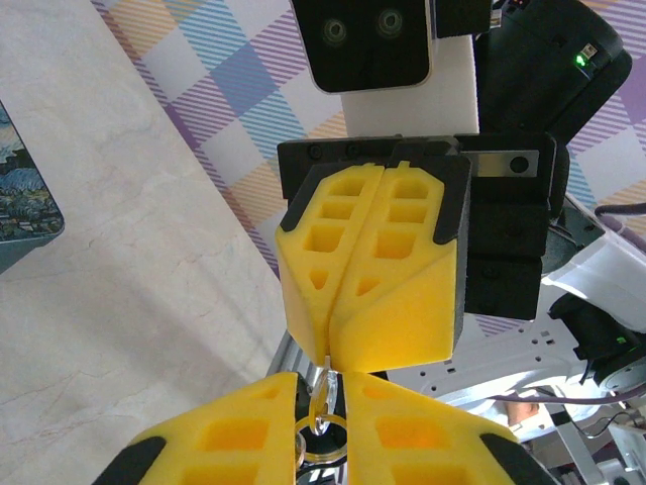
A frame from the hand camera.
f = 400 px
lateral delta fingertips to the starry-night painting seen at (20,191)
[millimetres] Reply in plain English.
For the starry-night painting seen at (20,191): 183 millimetres to the left.
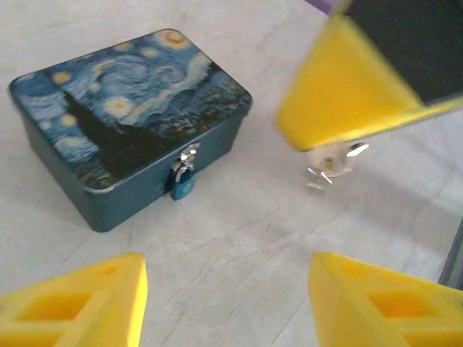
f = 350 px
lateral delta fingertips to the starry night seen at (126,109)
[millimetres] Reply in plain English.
For the starry night seen at (126,109): 81 millimetres to the left.
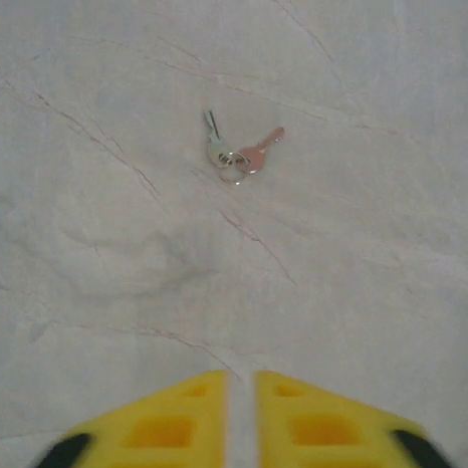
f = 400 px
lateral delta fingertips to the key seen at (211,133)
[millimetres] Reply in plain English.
For the key seen at (211,133): 13 millimetres to the left.
